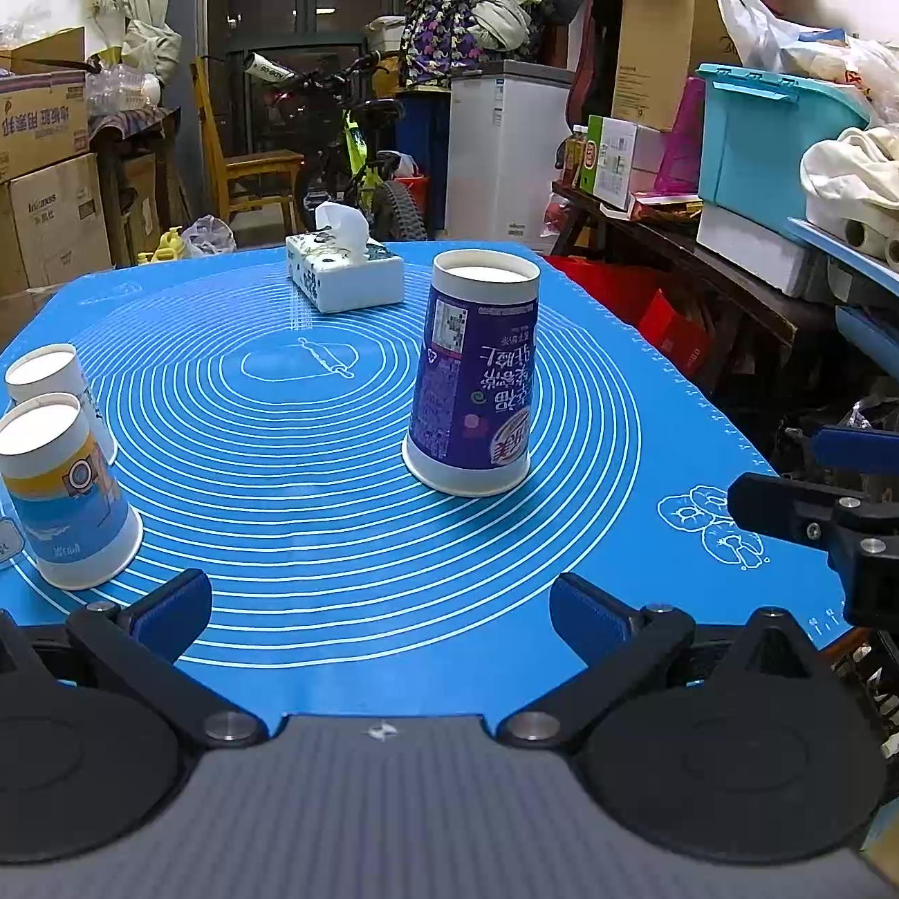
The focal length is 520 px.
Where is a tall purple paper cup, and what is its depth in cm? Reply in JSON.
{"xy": [476, 377], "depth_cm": 25.7}
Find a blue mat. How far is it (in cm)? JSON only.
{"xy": [313, 525], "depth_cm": 27.8}
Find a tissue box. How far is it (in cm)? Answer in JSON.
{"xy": [345, 276], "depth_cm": 47.4}
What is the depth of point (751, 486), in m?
0.132
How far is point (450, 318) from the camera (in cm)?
24.8
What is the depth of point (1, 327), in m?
0.925
